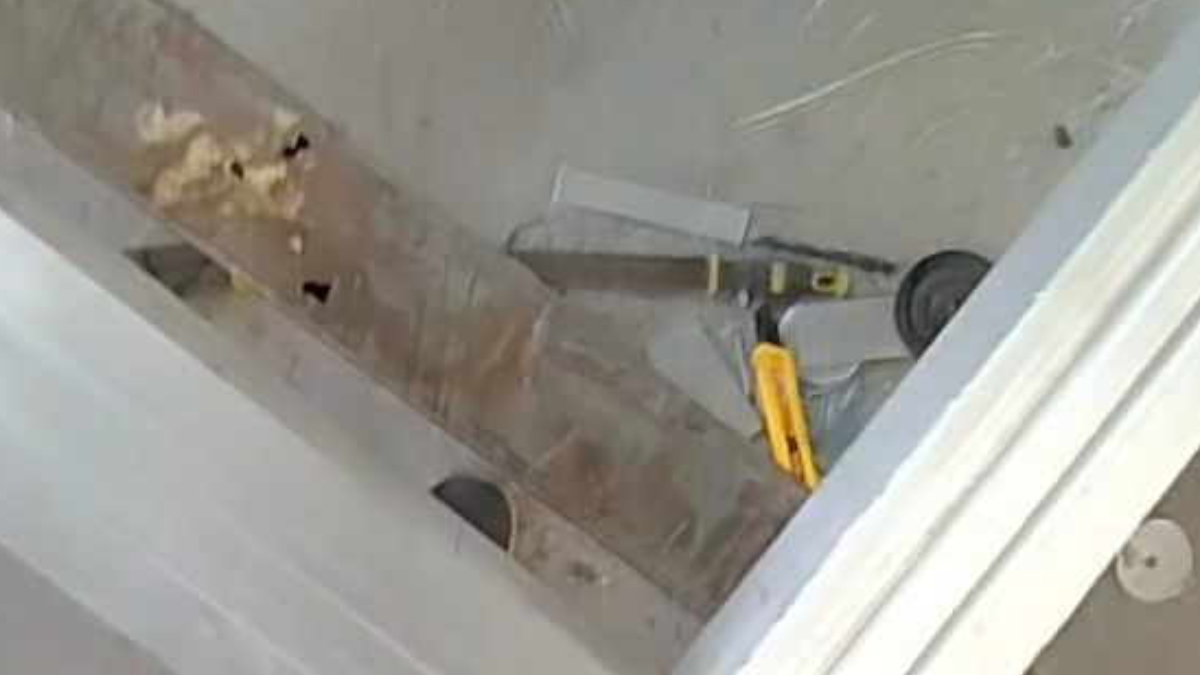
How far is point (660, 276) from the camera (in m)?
0.980
